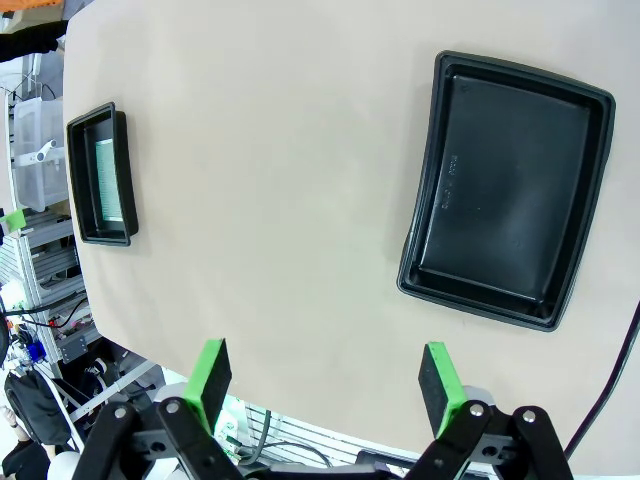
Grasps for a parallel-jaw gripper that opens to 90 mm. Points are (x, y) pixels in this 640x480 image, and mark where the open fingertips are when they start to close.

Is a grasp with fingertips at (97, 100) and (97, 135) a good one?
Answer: Yes

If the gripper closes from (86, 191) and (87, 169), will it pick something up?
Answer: No

